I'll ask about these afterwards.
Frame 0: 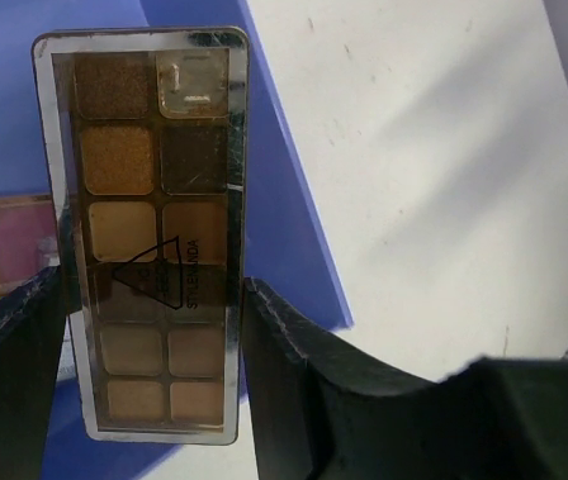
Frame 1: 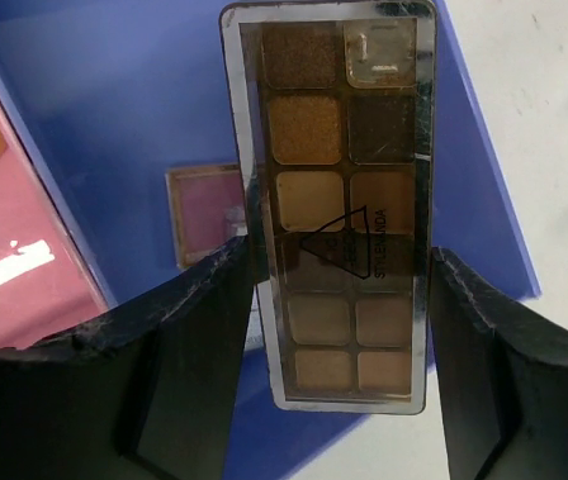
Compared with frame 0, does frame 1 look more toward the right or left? left
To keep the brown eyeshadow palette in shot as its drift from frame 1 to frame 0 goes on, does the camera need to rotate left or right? left
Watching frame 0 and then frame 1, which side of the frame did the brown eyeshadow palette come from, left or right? left
